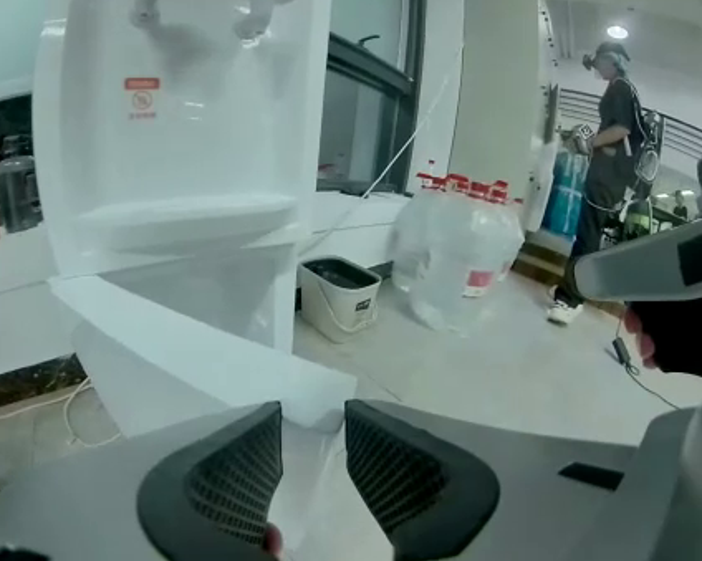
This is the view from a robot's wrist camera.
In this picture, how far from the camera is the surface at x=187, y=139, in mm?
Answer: Approx. 200 mm
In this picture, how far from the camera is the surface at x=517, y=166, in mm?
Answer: Approx. 1104 mm
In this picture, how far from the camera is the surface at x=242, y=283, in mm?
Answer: Approx. 417 mm
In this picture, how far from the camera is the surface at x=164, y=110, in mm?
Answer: Approx. 172 mm
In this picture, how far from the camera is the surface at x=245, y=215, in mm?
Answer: Approx. 237 mm
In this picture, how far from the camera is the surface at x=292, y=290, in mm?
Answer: Approx. 390 mm
